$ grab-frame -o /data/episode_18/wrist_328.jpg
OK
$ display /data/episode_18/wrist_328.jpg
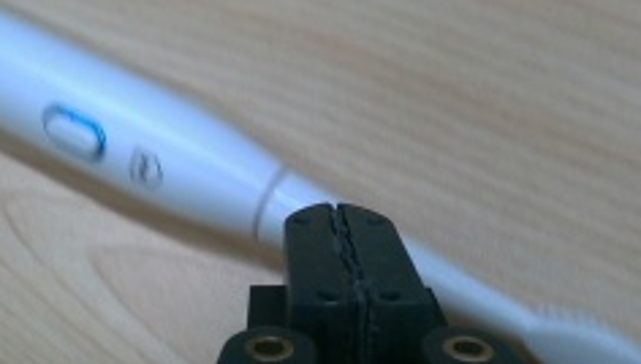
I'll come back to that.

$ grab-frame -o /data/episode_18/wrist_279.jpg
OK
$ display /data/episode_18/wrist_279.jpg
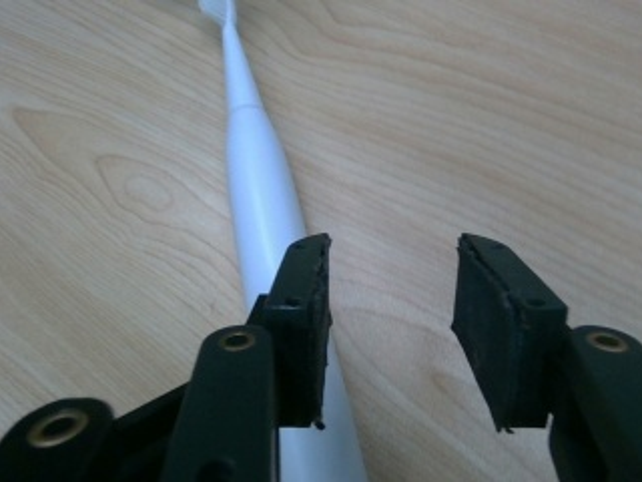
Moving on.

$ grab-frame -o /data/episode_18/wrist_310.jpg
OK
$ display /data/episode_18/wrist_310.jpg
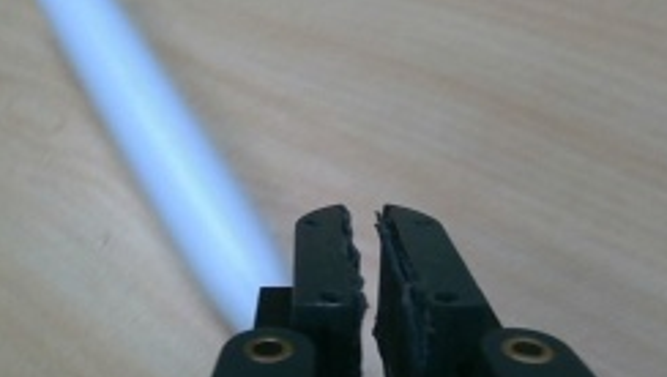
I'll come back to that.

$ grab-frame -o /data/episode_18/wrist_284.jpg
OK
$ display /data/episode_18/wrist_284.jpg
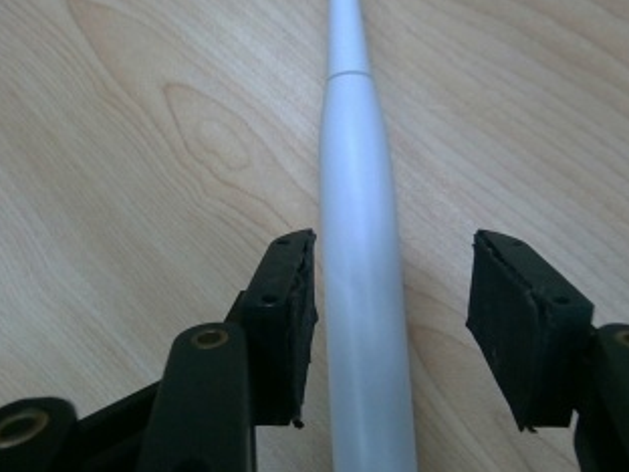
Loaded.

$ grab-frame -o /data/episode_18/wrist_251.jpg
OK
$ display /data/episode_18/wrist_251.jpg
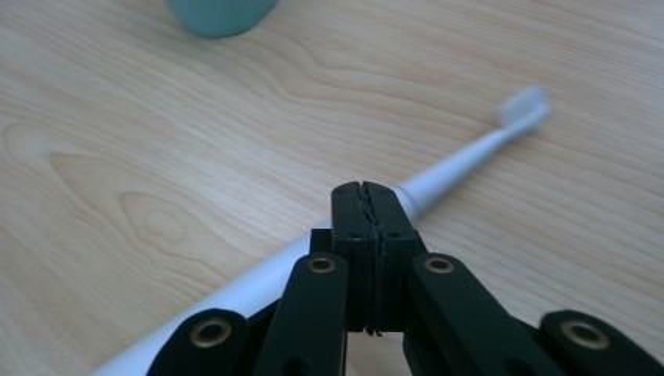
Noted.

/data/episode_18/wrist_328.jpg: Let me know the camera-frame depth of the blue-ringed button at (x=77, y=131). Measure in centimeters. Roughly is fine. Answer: The camera depth at the blue-ringed button at (x=77, y=131) is 13 centimeters.
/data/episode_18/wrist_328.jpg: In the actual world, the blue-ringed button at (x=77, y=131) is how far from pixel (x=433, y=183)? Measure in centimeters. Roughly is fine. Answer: The actual distance between the blue-ringed button at (x=77, y=131) and pixel (x=433, y=183) is close to 8 centimeters.
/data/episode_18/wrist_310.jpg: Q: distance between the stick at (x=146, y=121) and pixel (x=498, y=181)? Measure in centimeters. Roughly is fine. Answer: A straight line from the stick at (x=146, y=121) to pixel (x=498, y=181) would be 11 centimeters long.
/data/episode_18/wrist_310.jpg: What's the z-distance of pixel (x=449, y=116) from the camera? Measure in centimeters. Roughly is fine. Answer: Pixel (x=449, y=116) is at a depth of 19 centimeters.
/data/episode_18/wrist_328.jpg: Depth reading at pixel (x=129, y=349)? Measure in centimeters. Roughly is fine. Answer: From the lens, pixel (x=129, y=349) is about 12 centimeters away.
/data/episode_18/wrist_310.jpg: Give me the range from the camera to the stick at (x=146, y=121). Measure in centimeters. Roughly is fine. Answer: The depth of the stick at (x=146, y=121) is 18 centimeters.
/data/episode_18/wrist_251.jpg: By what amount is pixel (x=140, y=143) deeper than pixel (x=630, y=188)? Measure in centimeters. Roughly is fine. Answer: Relative to pixel (x=630, y=188), pixel (x=140, y=143) is further back by 4 centimeters.
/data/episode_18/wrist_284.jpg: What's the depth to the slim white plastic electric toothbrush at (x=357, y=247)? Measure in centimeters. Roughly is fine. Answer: The camera depth at the slim white plastic electric toothbrush at (x=357, y=247) is 14 centimeters.
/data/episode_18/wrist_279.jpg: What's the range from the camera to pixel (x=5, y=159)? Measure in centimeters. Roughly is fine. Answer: Relative to the camera, pixel (x=5, y=159) sits at a depth of 20 centimeters.
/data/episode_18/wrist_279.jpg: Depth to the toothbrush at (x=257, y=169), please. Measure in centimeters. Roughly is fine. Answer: The photo places the toothbrush at (x=257, y=169) at a depth of 16 centimeters.
